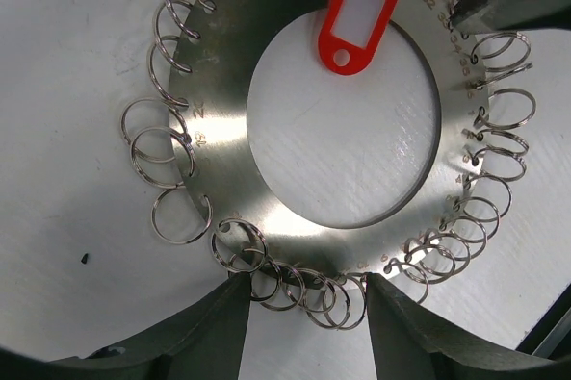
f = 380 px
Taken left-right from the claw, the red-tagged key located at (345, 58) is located fifteen millimetres right.
